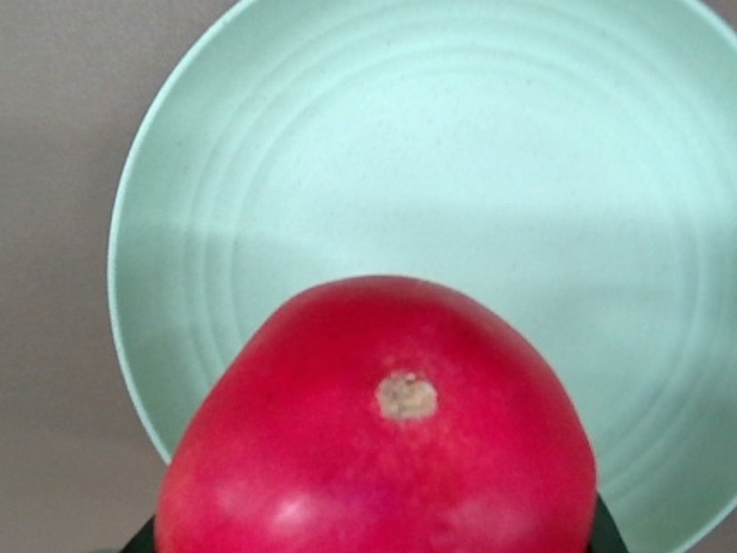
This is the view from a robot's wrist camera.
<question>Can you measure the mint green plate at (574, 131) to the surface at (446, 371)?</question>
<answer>approx. 132 millimeters</answer>
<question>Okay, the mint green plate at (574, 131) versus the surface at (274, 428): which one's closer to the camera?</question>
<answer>the surface at (274, 428)</answer>
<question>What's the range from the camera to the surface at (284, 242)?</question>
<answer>approx. 230 millimeters</answer>
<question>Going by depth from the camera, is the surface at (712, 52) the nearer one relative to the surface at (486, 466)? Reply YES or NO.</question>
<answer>NO</answer>
